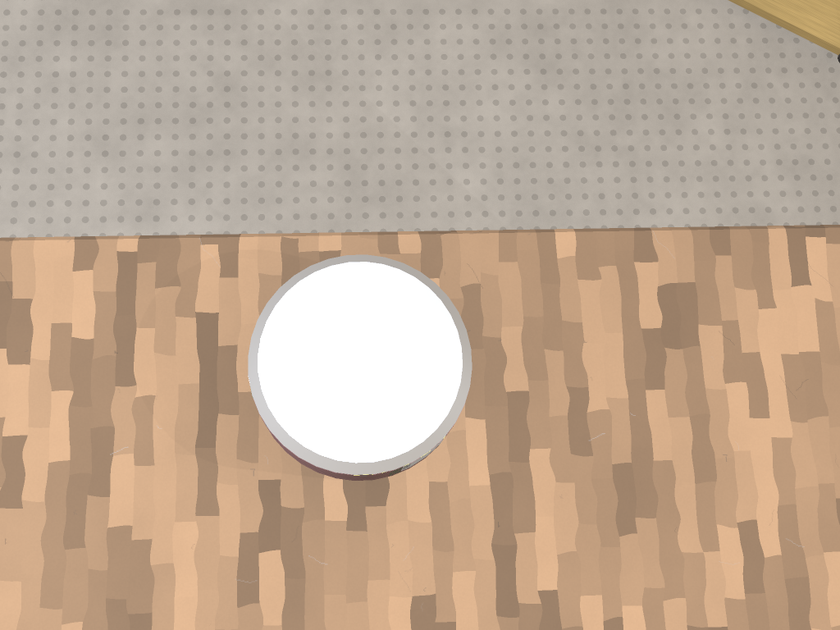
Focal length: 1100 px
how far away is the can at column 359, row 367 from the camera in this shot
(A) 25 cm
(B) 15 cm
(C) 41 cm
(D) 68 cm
(C) 41 cm
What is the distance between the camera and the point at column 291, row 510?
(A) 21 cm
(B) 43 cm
(B) 43 cm
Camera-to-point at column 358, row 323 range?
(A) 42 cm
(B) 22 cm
(A) 42 cm
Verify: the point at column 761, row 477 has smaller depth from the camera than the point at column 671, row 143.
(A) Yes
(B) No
(A) Yes
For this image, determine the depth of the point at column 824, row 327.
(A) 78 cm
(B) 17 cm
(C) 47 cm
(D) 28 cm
(C) 47 cm
